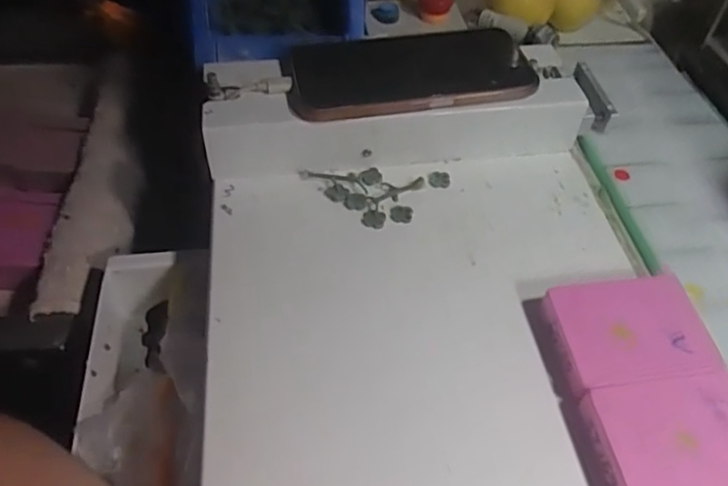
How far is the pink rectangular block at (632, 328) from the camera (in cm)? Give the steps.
Endpoints: (554, 344), (699, 315)
Actual span ≈ 7.8 cm
Span in pixels = √((699 - 554)² + (344 - 315)²) = 148 px
Focal length ≈ 610 px
Distance = focal length · actual span / span in pixels = 610 · 7.8 / 148 = 32.1 cm
